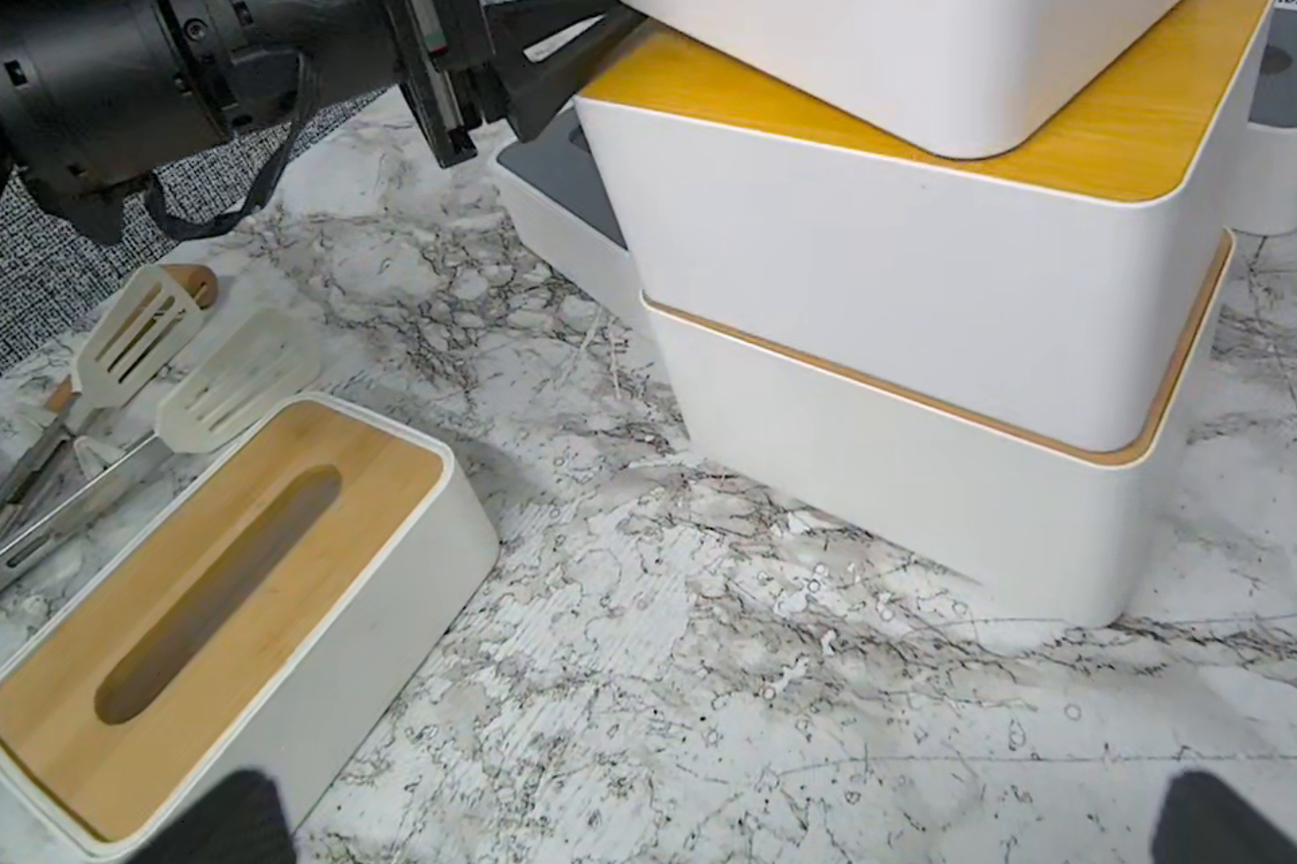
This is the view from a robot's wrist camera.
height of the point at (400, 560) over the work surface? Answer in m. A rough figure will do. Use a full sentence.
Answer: Relative to the work surface, the height of the point at (400, 560) is 0.05 m.
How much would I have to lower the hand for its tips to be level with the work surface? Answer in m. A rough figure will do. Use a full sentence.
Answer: To bring its tips level with the work surface, the hand must descend 0.24 m.
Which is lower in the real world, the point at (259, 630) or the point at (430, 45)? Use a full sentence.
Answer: The one that's lower is the point at (259, 630).
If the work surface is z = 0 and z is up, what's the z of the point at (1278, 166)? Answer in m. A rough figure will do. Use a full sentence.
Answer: Measured up from the work surface, the point at (1278, 166) is at 0.05 m.
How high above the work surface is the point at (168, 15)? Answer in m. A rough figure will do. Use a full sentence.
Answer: Measured up from the work surface, the point at (168, 15) is at 0.27 m.
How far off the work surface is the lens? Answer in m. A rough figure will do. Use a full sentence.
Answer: The camera is 0.34 m above the work surface.
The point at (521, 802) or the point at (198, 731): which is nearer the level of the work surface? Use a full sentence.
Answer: The one that's lower is the point at (521, 802).
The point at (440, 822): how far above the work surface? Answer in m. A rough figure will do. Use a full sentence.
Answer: Measured up from the work surface, the point at (440, 822) is at 0.00 m.
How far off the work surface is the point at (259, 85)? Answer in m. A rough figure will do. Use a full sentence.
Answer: Measured up from the work surface, the point at (259, 85) is at 0.25 m.
